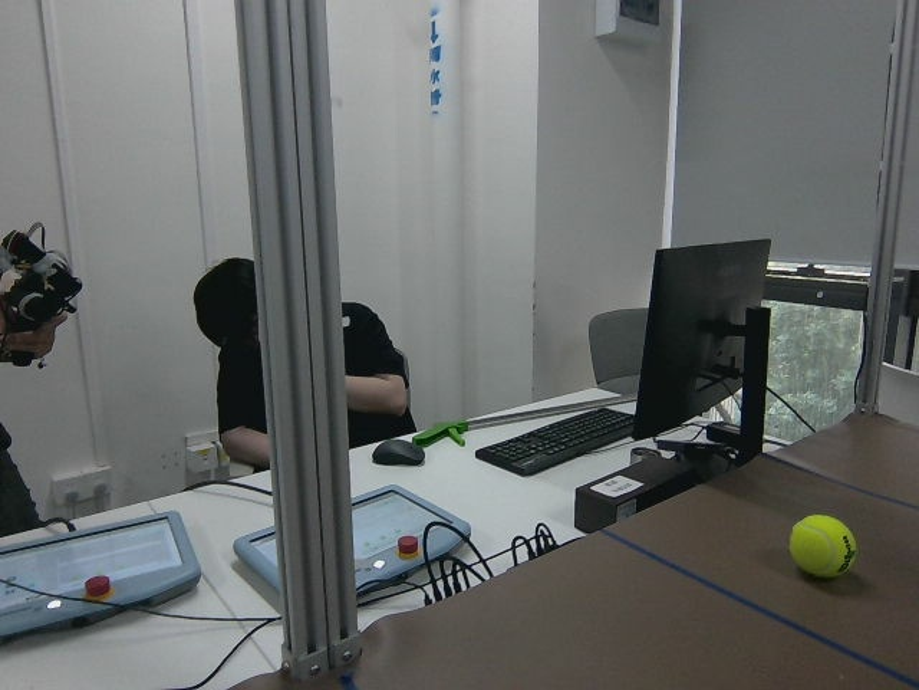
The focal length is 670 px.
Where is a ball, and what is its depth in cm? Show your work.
Location: (822, 542)
Edge pixels: (822, 515), (822, 577)
Size in pixels = 577 − 515 = 62 px
Real size ≈ 6.7 cm
Depth = focal length × real size / size in pixels = 670 × 6.7 / 62 = 72.4 cm
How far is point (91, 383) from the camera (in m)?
2.214
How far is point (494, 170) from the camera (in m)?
2.548
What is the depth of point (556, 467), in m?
1.325
